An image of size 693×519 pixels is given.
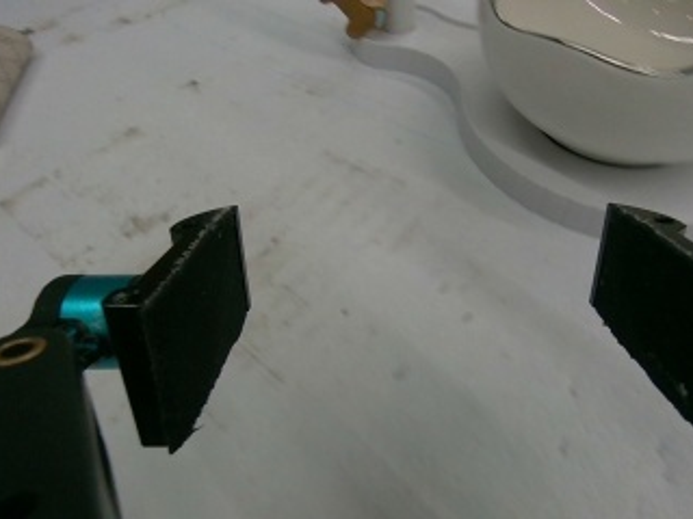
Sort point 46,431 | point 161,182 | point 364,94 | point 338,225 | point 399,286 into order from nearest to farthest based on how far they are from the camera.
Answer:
1. point 46,431
2. point 399,286
3. point 338,225
4. point 161,182
5. point 364,94

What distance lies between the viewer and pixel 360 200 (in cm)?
20.9

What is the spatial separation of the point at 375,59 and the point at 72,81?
0.628 ft

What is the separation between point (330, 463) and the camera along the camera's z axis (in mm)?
140

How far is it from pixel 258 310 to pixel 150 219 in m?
0.076

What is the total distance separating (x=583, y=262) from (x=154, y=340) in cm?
15.7

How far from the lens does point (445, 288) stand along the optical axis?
0.571ft

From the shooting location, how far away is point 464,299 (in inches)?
6.71

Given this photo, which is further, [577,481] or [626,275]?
[577,481]

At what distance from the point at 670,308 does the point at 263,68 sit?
0.887 ft

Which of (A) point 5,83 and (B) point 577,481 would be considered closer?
(B) point 577,481

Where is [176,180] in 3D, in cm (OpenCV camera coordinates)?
(-8.1, -3.8, 23.2)

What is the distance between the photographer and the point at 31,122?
0.280 m

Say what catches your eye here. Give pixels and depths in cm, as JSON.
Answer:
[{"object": "white bowl", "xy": [672, 83], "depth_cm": 13.0}]

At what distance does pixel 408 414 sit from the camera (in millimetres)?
146

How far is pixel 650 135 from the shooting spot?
14.8cm

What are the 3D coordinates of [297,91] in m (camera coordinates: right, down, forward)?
(-0.027, -0.096, 0.271)

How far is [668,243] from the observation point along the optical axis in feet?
0.263
